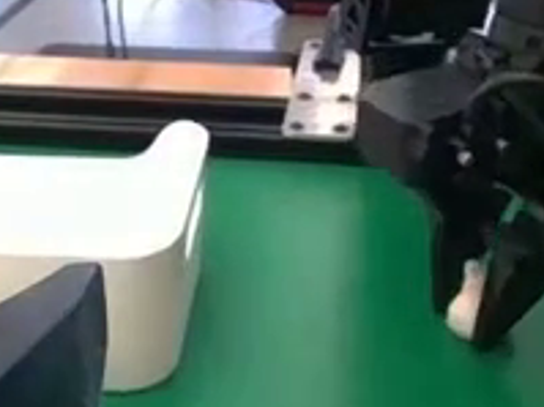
How far would I have to move to get from the spot at (474, 389) to the spot at (479, 310) in a straight line? Use mm. Just the number.
37

So which is further, the spot at (474, 389) or the spot at (6, 200)?
spot at (6, 200)

From the spot at (6, 200), how far is the spot at (168, 367)? Use mm. Just the number.
149

Please report the distance between the lens and the spot at (479, 310). Use mm. Just the number.
425

How far off is the spot at (77, 329) from whoever took this picture? Use mm. Just the number.
93

